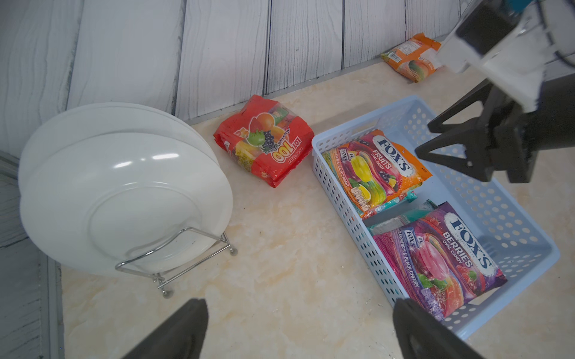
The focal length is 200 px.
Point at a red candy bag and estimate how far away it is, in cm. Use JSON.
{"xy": [264, 136], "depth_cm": 38.3}
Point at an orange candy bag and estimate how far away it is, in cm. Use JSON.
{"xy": [412, 57], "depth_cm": 53.8}
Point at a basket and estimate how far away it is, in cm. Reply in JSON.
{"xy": [516, 242], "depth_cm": 33.9}
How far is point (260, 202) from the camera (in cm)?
38.8
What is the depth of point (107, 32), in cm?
30.2
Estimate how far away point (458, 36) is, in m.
0.165
